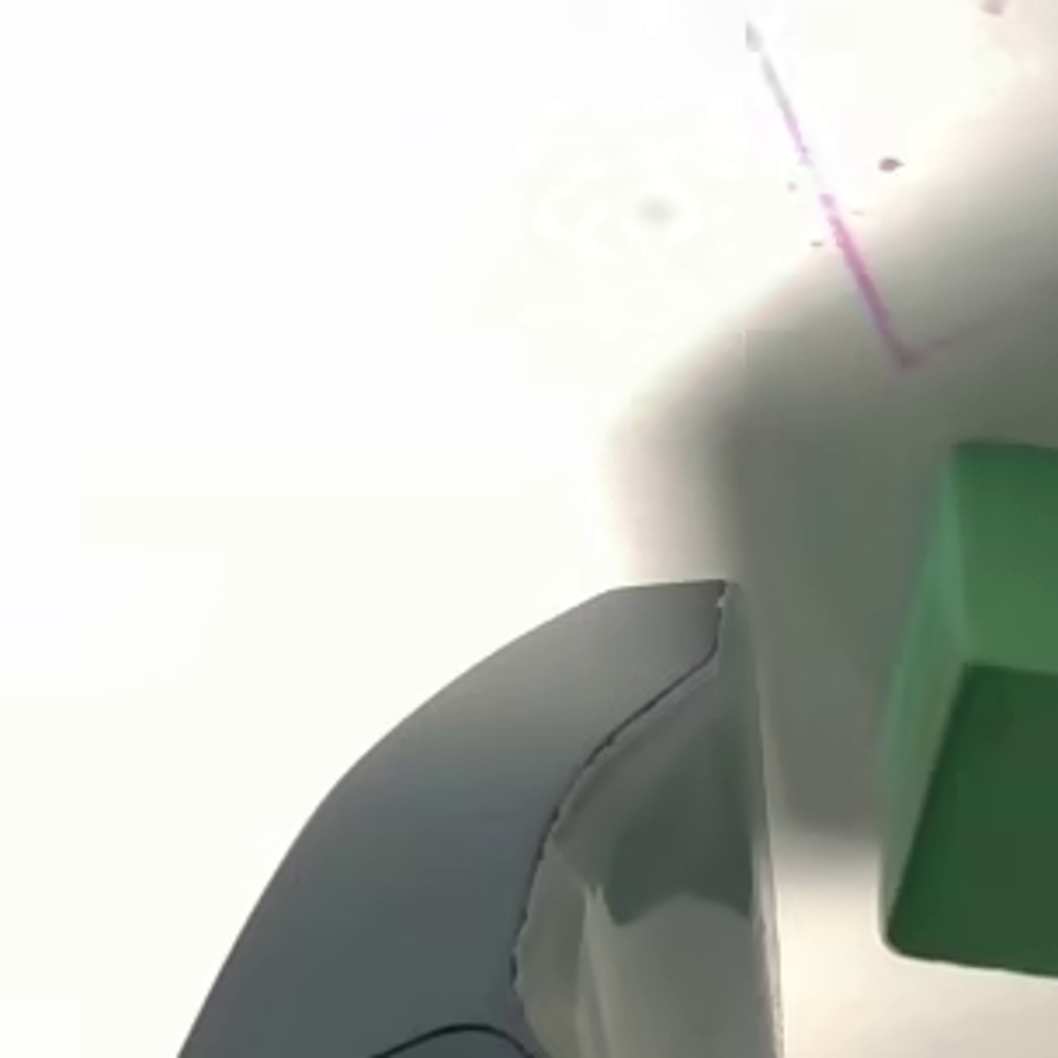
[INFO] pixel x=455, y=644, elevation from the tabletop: 0 millimetres
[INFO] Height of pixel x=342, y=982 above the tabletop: 84 millimetres
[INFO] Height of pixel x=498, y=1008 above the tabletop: 86 millimetres
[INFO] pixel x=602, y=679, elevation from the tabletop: 53 millimetres
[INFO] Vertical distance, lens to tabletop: 131 millimetres
